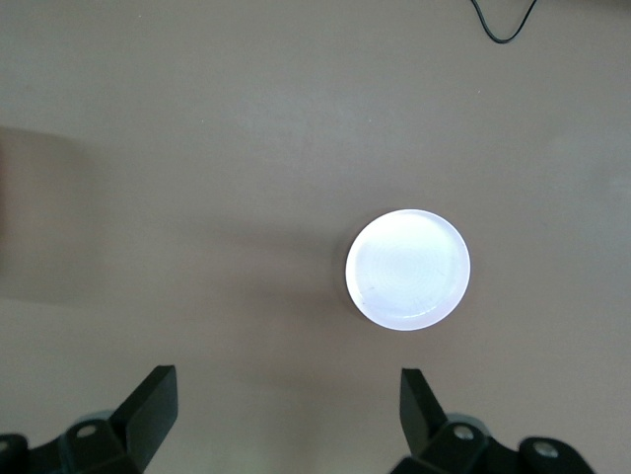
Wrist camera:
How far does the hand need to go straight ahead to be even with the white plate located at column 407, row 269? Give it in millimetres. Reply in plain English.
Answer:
The gripper's remaining advance to be level with the white plate located at column 407, row 269 is 415 mm.
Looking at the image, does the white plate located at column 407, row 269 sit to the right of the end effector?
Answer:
Yes.
